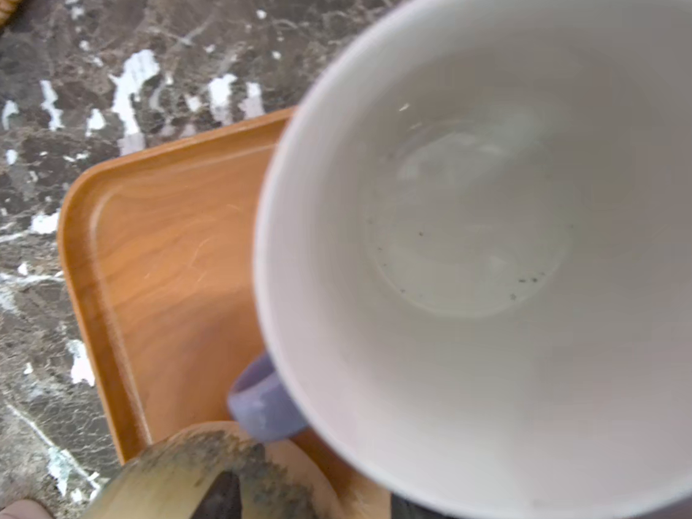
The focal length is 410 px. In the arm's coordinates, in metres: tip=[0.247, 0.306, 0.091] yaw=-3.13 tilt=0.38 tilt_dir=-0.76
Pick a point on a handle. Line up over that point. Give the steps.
Handle: at (264, 400)
Going straight down, the gripper lands at: (363, 348)
Gap right in the picture ~ -0.015 m
Gap up in the picture ~ 0.015 m, after correcting for the viewing angle (in raw pixels, the point is below the landing spot)
Picture right, in the arm's axes = (cos(yaw), sin(yaw)) = (cos(-3.13), sin(-3.13)) = (-1.000, -0.012)
Picture up, in the arm's axes = (-sin(yaw), cos(yaw)) = (0.012, -1.000)
Move = gap right * picture right + gap up * picture up = -0.015 * (-1.000, -0.012) + 0.015 * (0.012, -1.000) = (0.015, -0.015) m
New position = tip + move = (0.247, 0.306) + (0.015, -0.015) = (0.262, 0.291) m
Length of the move = sqrt(0.015**2 + (-0.015)**2) = 0.021 m
Lined up to begin with (within 0.02 m)? 0.021 >= 0.02, so no
